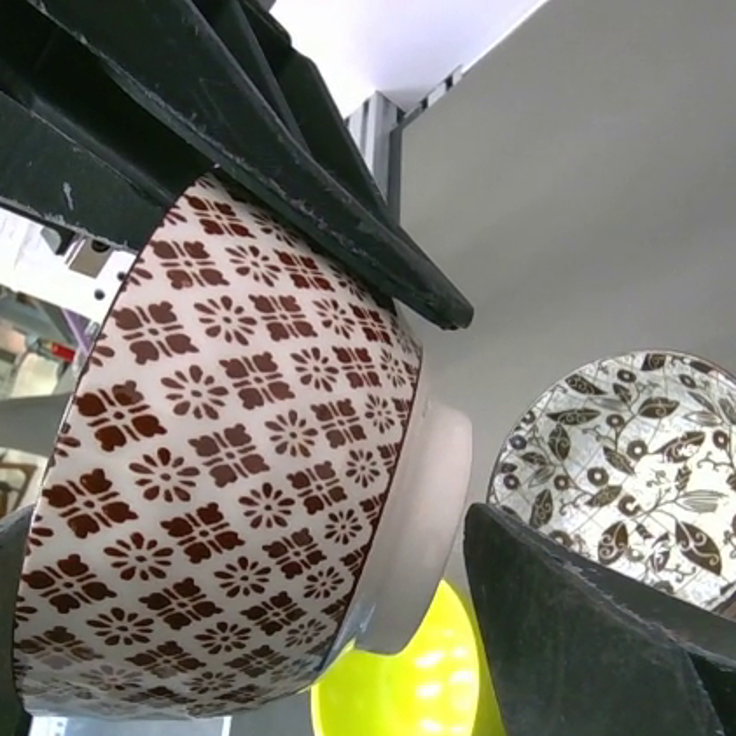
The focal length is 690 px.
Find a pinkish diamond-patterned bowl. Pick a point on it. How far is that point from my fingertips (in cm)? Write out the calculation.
Where the fingertips would meet: at (259, 518), depth ≈ 14.9 cm
Pinkish diamond-patterned bowl: at (250, 506), depth ≈ 9.7 cm
Ahead = object depth - fingertip depth = 9.7 - 14.9 = -5.2 cm
Right of the fingertips ≈ 0.0 cm
Down from the fingertips ≈ -0.9 cm
Straight-line distance = √(ahead² + right² + down²) = √((-5.2)² + 0.0² + (-0.9)²) = 5.3 cm
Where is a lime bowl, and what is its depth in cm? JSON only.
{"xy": [406, 724], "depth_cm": 34.6}
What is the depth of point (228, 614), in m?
0.100
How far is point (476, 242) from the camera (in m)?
0.469
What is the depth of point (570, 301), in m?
0.381
